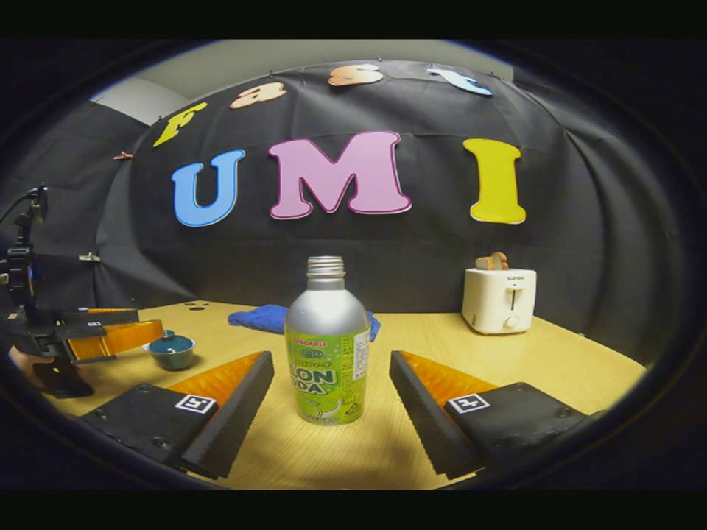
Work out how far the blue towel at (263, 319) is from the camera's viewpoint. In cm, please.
47.0 cm
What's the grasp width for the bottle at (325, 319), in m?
0.062 m
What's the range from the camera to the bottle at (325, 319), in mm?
158 mm
